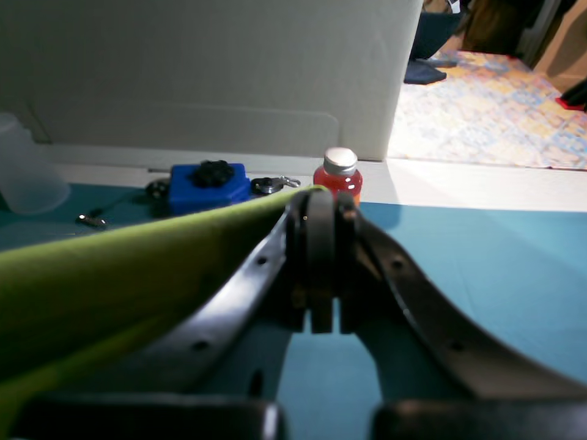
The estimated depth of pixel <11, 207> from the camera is 55.7 cm.
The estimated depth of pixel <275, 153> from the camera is 68.6 cm.
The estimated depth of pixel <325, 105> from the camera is 60.2 cm.
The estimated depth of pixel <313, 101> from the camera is 59.8 cm.
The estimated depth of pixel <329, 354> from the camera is 40.1 cm.
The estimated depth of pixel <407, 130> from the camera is 78.3 cm.
